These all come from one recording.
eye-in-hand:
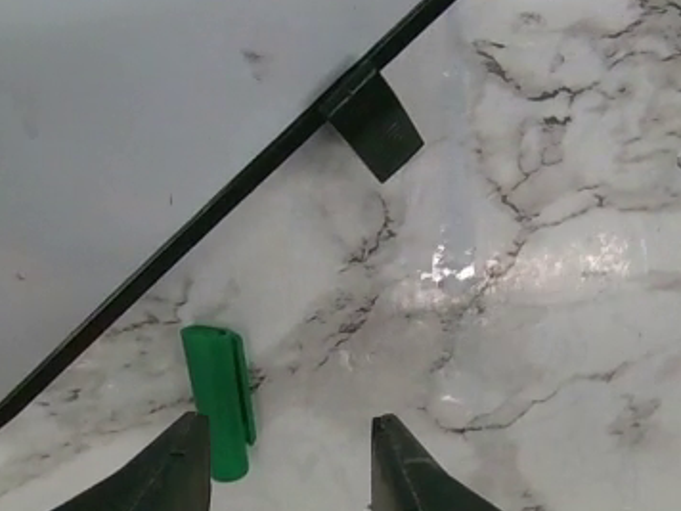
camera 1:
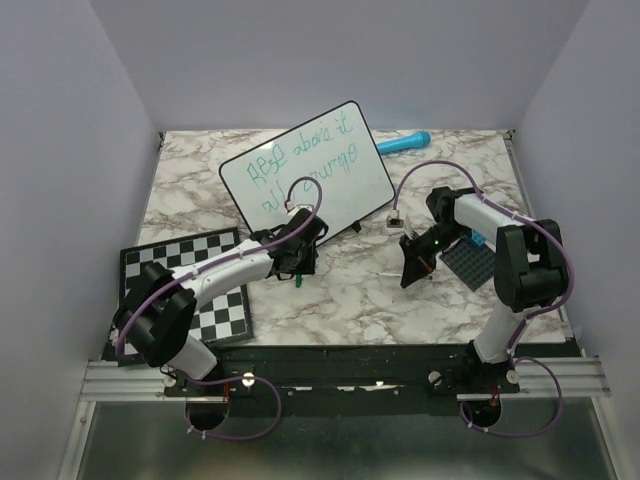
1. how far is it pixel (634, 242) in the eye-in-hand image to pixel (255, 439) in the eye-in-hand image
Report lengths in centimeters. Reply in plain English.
Around 11.3 cm, point to point.
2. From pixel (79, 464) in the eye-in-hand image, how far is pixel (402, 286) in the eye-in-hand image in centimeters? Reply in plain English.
About 9.8 cm.
